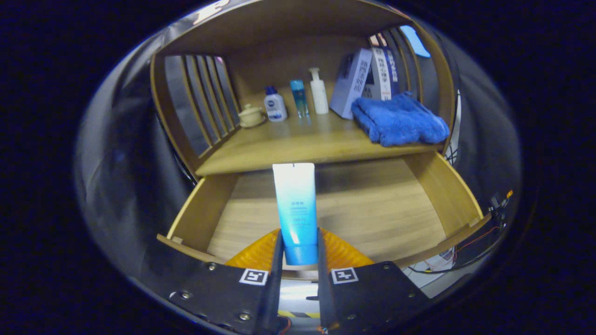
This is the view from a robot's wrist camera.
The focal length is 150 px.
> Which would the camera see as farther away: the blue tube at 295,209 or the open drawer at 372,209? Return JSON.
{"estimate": "open drawer"}
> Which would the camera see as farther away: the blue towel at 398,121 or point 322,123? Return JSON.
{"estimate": "point 322,123"}
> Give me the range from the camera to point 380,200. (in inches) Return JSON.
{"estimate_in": 11.0}
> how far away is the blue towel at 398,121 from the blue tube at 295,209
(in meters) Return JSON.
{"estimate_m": 0.226}
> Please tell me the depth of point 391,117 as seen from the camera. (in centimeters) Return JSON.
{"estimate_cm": 20.9}
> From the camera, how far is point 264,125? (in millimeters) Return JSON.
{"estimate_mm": 454}
